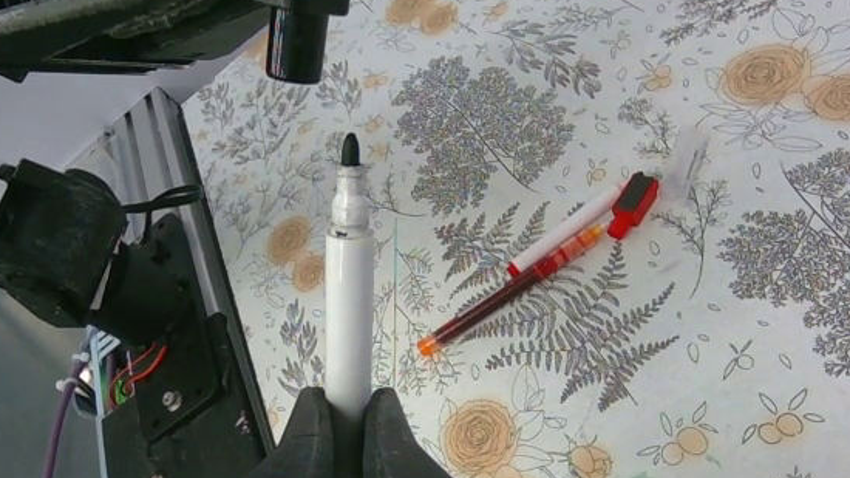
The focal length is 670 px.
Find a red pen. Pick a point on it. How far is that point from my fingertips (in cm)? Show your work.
Where the fingertips would meet: pixel (350, 401), depth ≈ 14.9 cm
Red pen: pixel (577, 245), depth ≈ 34.9 cm
Ahead = object depth − fingertip depth = 34.9 − 14.9 = 20.0 cm
Right of the fingertips ≈ 11.8 cm
Down from the fingertips ≈ -5.7 cm
Total distance = √(ahead² + right² + down²) = √(20.0² + 11.8² + (-5.7)²) = 23.9 cm
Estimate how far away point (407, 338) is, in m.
0.389
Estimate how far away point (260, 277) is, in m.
0.482
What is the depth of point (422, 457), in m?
0.101
